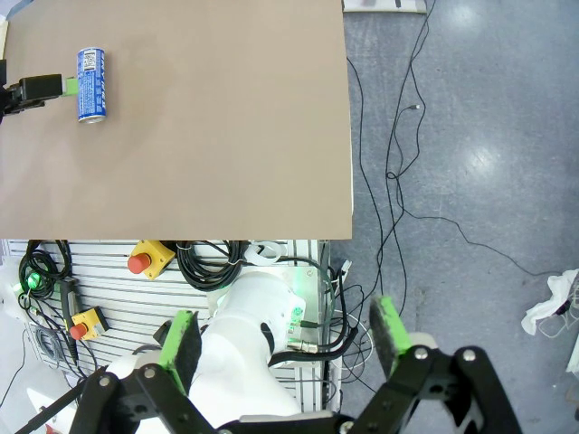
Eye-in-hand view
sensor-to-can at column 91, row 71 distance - 443 mm
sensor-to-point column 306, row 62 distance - 437 mm
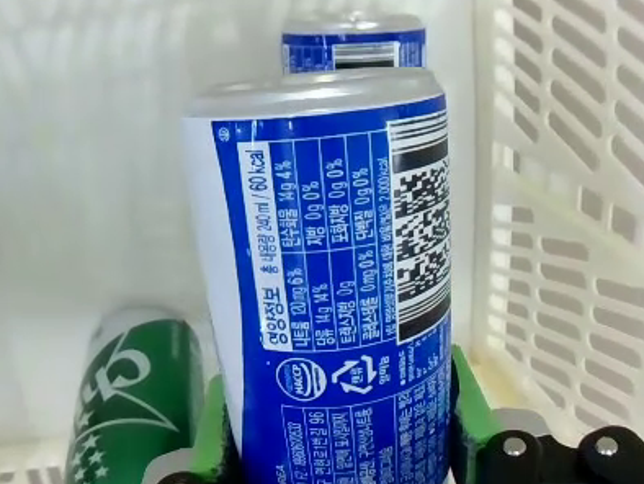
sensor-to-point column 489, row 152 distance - 259 mm
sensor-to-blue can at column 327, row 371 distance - 107 mm
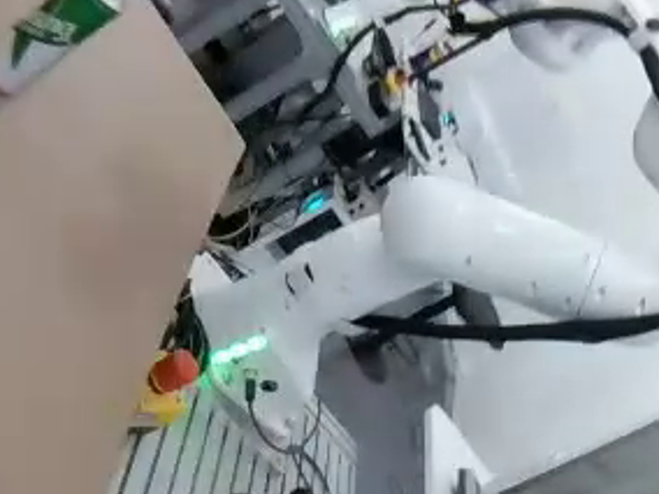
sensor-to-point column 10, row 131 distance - 695 mm
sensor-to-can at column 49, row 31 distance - 663 mm
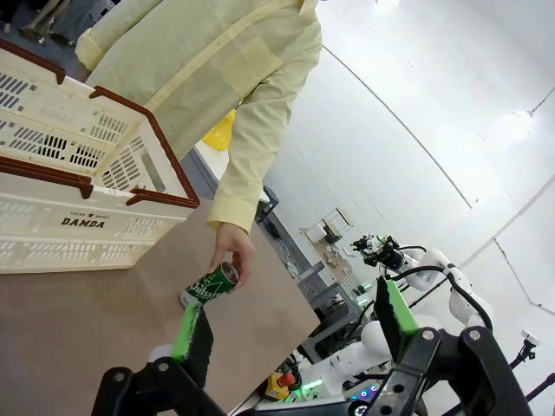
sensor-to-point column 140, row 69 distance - 677 mm
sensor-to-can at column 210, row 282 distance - 609 mm
